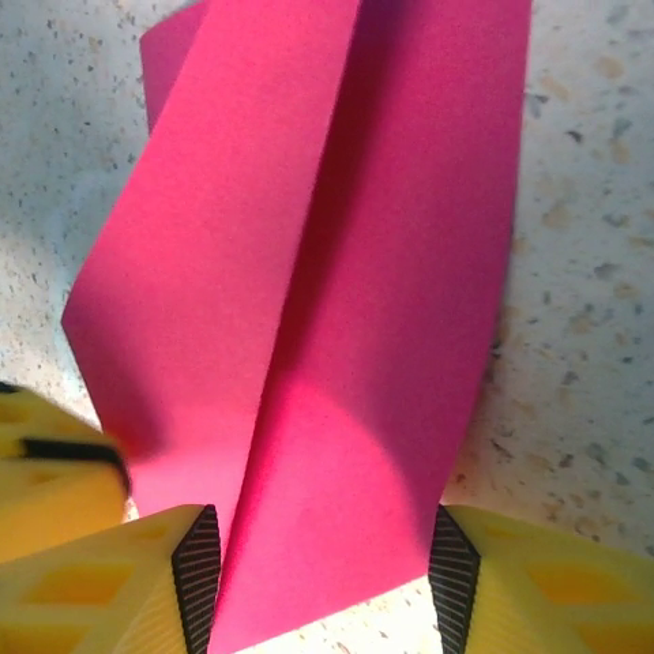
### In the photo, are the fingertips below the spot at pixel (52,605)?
no

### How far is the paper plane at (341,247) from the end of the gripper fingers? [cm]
5.0

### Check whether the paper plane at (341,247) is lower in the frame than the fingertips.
no

